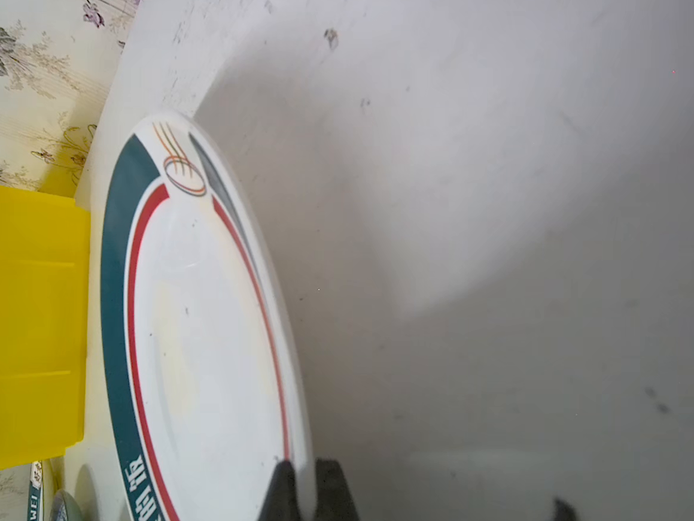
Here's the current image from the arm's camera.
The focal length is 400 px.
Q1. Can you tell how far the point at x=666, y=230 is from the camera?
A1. Looks like 0.064 m.

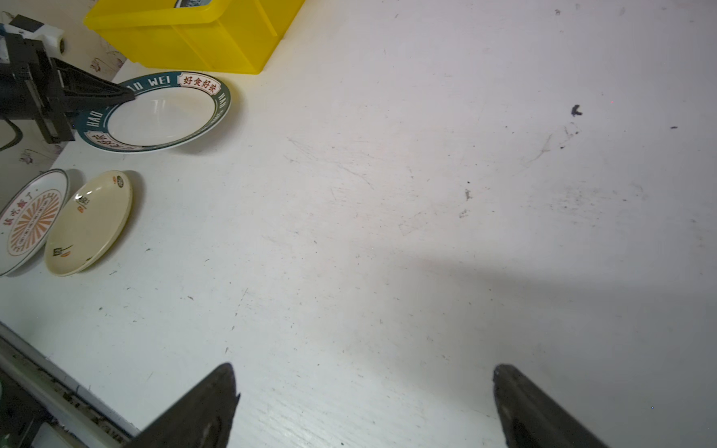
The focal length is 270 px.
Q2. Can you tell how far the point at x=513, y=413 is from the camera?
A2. Looks like 0.069 m.

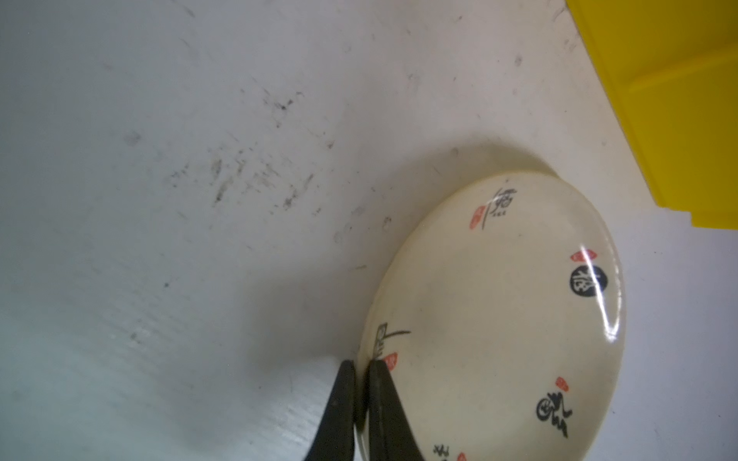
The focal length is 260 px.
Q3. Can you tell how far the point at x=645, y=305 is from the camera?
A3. Looks like 0.177 m.

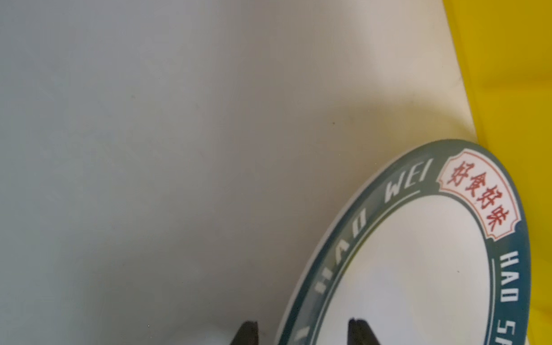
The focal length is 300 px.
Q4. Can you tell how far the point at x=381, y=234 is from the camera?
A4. Looks like 0.121 m.

